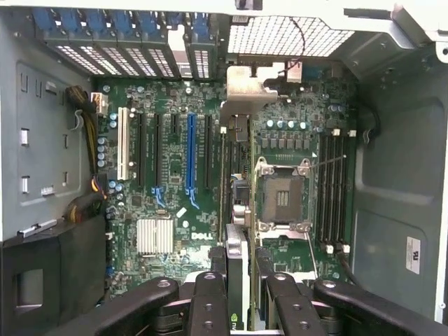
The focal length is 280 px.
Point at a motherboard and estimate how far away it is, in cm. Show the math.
Location: (175, 169)
Endpoints: (108, 187), (349, 187)
Apparent size = 349 - 108 = 241 px
Real size ≈ 29.9 cm
Depth = focal length · real size / apparent size = 280 · 29.9 / 241 = 34.7 cm
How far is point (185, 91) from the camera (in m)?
0.338
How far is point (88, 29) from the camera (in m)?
0.224
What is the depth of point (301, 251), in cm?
35.0
